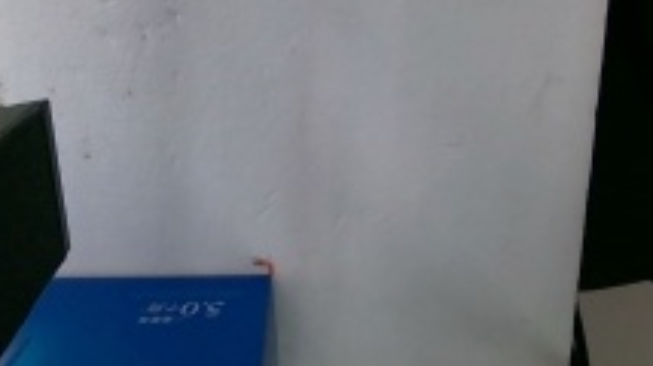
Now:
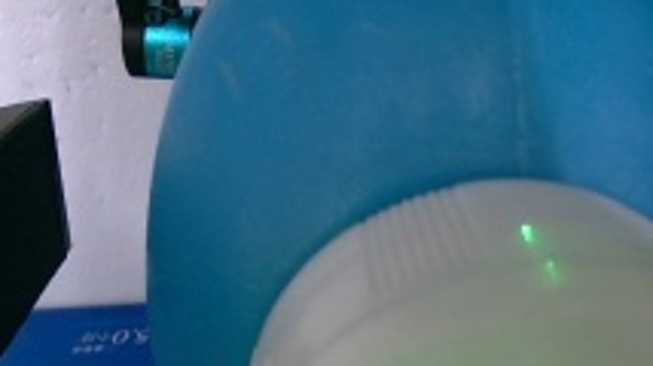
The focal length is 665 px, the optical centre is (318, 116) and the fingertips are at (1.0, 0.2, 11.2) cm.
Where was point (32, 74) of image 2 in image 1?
[105, 20]
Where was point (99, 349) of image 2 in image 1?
[167, 320]
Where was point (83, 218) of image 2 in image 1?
[151, 181]
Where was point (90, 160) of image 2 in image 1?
[162, 115]
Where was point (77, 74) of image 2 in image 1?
[154, 21]
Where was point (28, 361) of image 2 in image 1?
[92, 330]
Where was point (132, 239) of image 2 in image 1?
[203, 205]
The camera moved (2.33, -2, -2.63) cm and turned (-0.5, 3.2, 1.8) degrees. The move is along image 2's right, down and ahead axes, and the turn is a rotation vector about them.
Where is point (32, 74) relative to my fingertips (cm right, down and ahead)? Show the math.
In image 1: (105, 20)
Lens distortion: small
Corrected for the turn = (105, 20) rotated by (0.5, -3.2, -1.8) degrees = (60, 20)
Parallax in y = 20 − 74 = -54 px
Pixels from centre = 20 − 116 = -96 px
Depth = (focal length × move down − pixels from centre × move ahead) ÷ parallax = (665 × (-2) − (-96) × (-2.63)) ÷ (-54) = (-1330 − 252.48) ÷ (-54) = -1582.48 ÷ (-54) = 29.3 cm
Right of the camera = (x − centre x) × depth ÷ focal length = (32 − 318) × 29.3 ÷ 665 = -12.6 cm
Down from the camera = (y − centre y) × depth ÷ focal length = (74 − 116) × 29.3 ÷ 665 = -1.9 cm
Offset = (right, down, depth) − fingertips = (-12.6, -1.9, 29.3) − (1.0, 0.2, 11.2) = (-13.6, -2.1, 18.1) cm
Between the fingers? no
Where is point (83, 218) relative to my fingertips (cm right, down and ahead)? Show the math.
In image 1: (151, 181)
Lens distortion: small
Corrected for the turn = (151, 181) rotated by (0.5, -3.2, -1.8) degrees = (113, 182)
Parallax in y = 182 − 218 = -36 px
Pixels from centre = 182 − 116 = 66 px
Depth = (focal length × move down − pixels from centre × move ahead) ÷ parallax = (665 × (-2) − 66 × (-2.63)) ÷ (-36) = (-1330 − (-173.58)) ÷ (-36) = -1156.42 ÷ (-36) = 32.1 cm
Right of the camera = (x − centre x) × depth ÷ focal length = (83 − 318) × 32.1 ÷ 665 = -11.3 cm
Down from the camera = (y − centre y) × depth ÷ focal length = (218 − 116) × 32.1 ÷ 665 = 4.9 cm
Offset = (right, down, depth) − fingertips = (-11.3, 4.9, 32.1) − (1.0, 0.2, 11.2) = (-12.3, 4.7, 20.9) cm
Between the fingers? no
